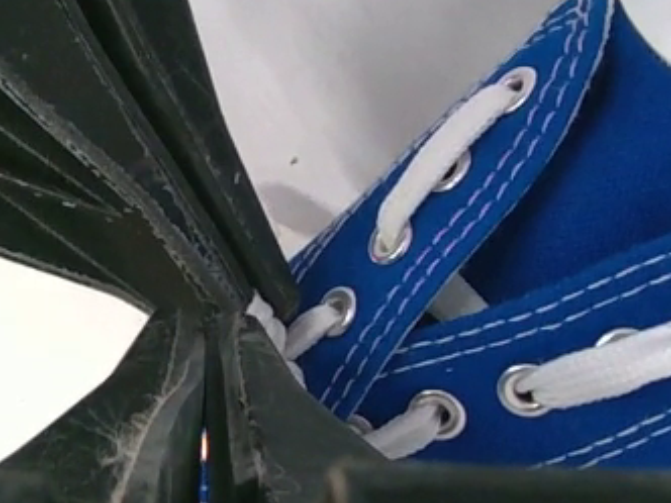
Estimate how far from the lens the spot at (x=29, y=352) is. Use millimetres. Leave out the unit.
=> 314
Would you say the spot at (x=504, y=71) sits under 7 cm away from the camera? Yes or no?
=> No.
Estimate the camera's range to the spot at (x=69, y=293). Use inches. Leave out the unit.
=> 11.9
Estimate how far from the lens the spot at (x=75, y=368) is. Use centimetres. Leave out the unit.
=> 29.7
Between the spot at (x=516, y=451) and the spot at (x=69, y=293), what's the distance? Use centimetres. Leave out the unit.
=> 19.2
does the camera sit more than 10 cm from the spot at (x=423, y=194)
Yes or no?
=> Yes.
